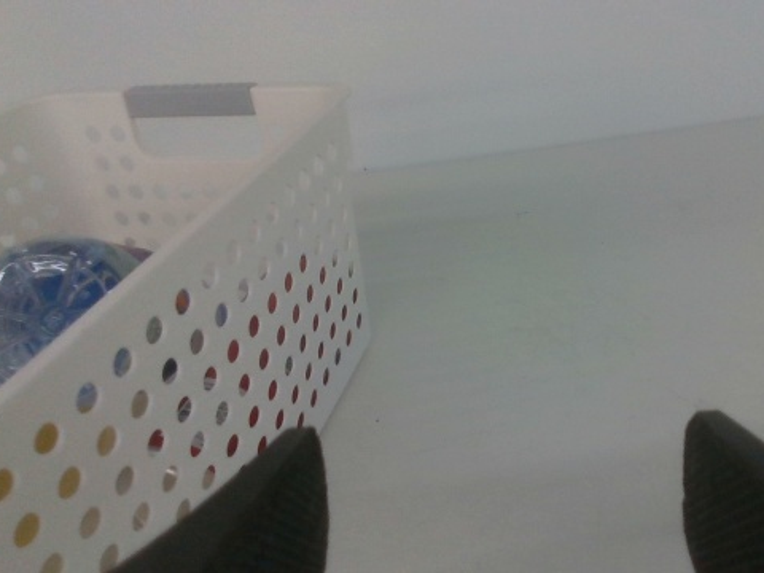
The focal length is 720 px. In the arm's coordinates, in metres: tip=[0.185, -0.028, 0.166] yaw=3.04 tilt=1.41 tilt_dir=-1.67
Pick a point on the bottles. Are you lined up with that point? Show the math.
Bottles: pixel (50, 303)
Where the gripper would land if it went straight down: below the image
Offset right in the image: about -0.180 m
Offset up in the image: about 0.160 m
Image right, in the arm's axes = (cos(yaw), sin(yaw)) = (cos(3.04), sin(3.04)) = (-0.995, 0.101)
Image up, in the arm's axes = (-sin(yaw), cos(yaw)) = (-0.101, -0.995)
Move = offset right * image right + offset up * image up = -0.180 * (-0.995, 0.101) + 0.160 * (-0.101, -0.995) = (0.163, -0.177) m
Goal = tip + move = (0.185, -0.028) + (0.163, -0.177) = (0.348, -0.205) m
Distance to move = sqrt(0.163^2 + (-0.177)^2) = 0.241 m
Lined up (within 0.02 m)? 0.241 >= 0.02, so no
